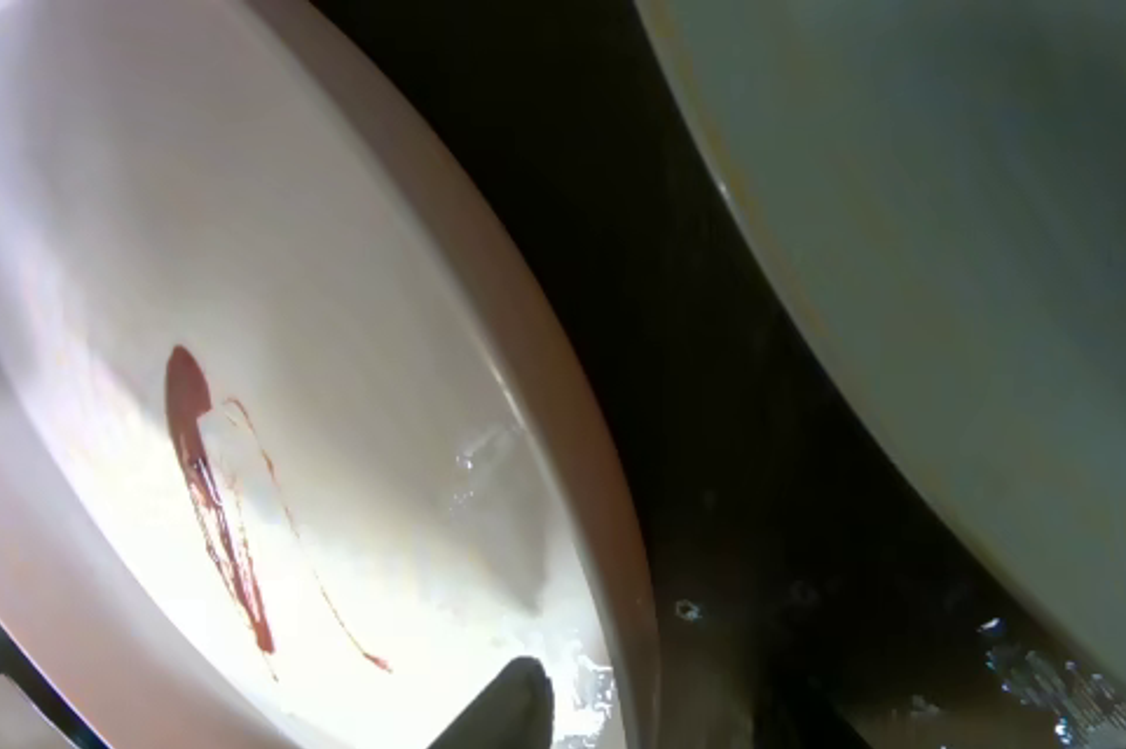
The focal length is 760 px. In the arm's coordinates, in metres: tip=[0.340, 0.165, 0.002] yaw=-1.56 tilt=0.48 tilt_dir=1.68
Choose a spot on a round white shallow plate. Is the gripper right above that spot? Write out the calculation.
Round white shallow plate: pixel (268, 492)
Going straight down, the gripper lands at: (650, 691)
Offset right in the picture ≈ -0.075 m
Offset up in the picture ≈ 0.004 m
Picture right, in the arm's axes = (cos(yaw), sin(yaw)) = (cos(-1.56), sin(-1.56)) = (0.011, -1.000)
Picture up, in the arm's axes = (-sin(yaw), cos(yaw)) = (1.000, 0.011)
Move = offset right × picture right + offset up × picture up = -0.075 × (0.011, -1.000) + 0.004 × (1.000, 0.011) = (0.003, 0.075) m
Target = tip + move = (0.340, 0.165) + (0.003, 0.075) = (0.343, 0.240) m
Distance to move = √(0.003² + 0.075²) = 0.075 m
Lined up (within 0.02 m)? 0.075 ≥ 0.02, so no
